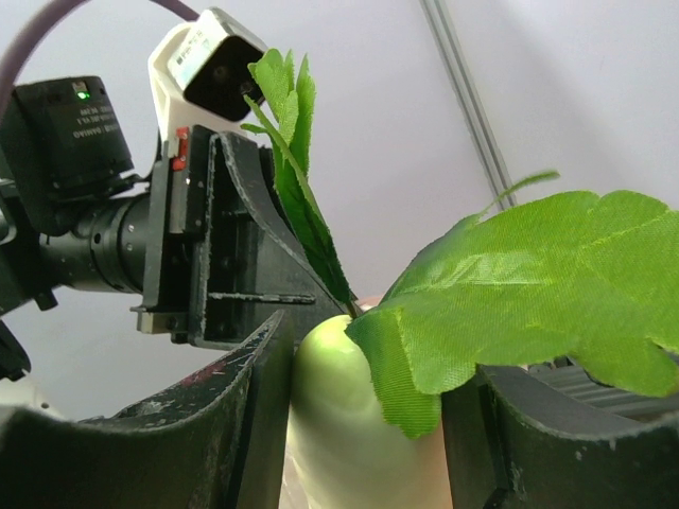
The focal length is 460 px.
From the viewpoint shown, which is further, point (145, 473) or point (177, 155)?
point (177, 155)

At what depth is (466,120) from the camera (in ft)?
3.00

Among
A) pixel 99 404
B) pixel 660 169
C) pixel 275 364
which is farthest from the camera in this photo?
pixel 99 404

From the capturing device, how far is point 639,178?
26.57 inches

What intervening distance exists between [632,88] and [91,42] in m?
0.78

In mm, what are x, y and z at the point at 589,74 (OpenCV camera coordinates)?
(383, -276, 668)

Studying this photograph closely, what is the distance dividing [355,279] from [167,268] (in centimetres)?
65.0

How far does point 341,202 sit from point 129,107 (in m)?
0.36

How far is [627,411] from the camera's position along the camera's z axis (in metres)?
0.28

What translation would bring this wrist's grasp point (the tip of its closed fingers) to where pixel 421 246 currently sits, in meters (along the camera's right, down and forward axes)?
(0.154, -0.037, 0.752)

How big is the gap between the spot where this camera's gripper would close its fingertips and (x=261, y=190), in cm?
10.0

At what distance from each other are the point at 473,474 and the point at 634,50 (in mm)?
711

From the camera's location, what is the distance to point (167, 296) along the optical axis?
214mm

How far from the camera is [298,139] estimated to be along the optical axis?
0.447 feet

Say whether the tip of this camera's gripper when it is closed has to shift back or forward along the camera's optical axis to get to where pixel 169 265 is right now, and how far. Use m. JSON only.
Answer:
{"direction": "forward", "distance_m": 0.068}

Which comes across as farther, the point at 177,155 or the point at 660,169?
the point at 660,169

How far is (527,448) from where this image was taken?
0.197 feet

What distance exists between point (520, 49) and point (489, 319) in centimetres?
81.0

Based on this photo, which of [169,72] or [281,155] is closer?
[281,155]

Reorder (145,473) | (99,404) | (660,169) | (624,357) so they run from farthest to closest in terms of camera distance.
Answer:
(99,404), (660,169), (624,357), (145,473)

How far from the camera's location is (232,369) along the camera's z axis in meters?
0.10

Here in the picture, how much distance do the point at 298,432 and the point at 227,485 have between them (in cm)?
5.7

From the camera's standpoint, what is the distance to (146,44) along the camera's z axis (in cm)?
71.2

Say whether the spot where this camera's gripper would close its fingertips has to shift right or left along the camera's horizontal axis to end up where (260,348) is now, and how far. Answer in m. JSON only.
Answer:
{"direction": "left", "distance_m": 0.028}

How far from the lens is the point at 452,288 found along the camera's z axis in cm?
9.4

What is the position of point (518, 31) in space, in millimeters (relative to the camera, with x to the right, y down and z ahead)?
(300, -375, 744)

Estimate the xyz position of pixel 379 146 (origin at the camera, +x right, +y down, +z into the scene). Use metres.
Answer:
(0.075, -0.200, 0.851)
